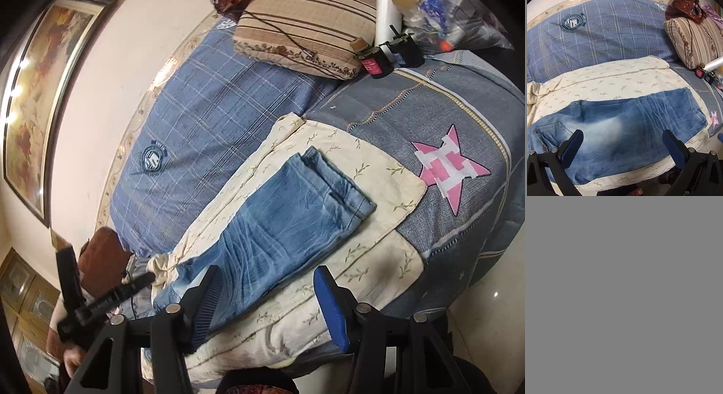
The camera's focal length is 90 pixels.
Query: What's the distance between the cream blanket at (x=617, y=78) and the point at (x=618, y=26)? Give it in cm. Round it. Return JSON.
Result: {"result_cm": 30}
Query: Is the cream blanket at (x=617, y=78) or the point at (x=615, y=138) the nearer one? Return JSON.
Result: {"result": "point at (x=615, y=138)"}
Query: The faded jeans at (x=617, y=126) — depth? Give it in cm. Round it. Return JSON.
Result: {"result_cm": 22}
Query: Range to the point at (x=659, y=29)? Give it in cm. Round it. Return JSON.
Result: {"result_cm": 43}
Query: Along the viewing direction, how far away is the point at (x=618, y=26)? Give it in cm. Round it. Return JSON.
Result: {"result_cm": 39}
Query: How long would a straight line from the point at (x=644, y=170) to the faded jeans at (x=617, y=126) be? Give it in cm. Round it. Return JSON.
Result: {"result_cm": 13}
